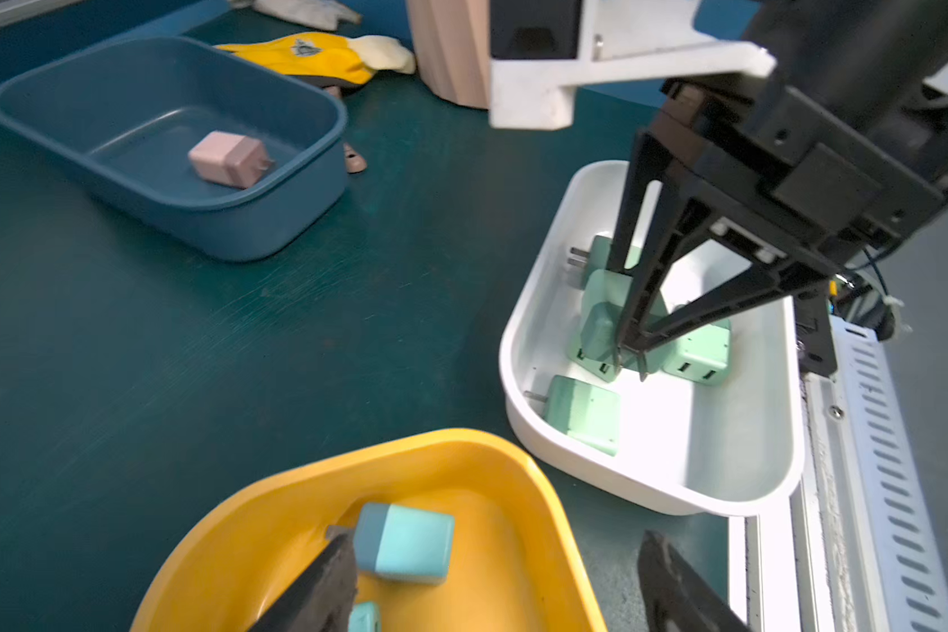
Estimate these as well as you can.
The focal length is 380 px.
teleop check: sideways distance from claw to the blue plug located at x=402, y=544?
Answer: left 4.3 cm
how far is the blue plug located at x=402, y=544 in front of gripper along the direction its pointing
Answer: 4.4 cm
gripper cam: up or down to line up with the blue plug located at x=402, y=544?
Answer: down
